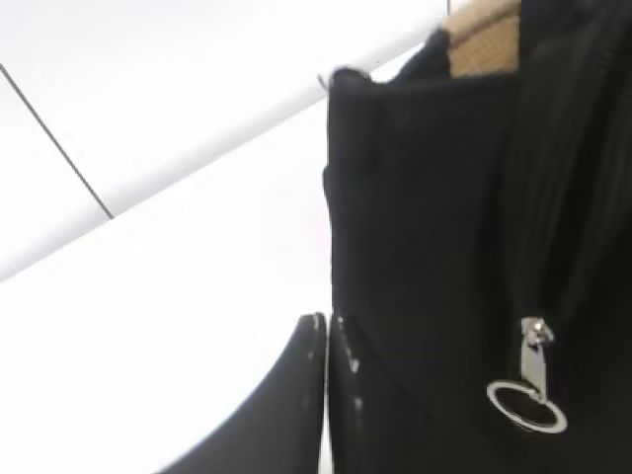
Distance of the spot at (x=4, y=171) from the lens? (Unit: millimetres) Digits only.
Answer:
357
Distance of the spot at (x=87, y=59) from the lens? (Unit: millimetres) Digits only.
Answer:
342
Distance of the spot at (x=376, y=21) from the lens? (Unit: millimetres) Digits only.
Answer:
468
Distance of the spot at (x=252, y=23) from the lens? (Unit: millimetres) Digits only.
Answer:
392
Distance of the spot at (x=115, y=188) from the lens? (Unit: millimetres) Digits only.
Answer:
409
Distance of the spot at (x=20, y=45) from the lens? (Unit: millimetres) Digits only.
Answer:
317
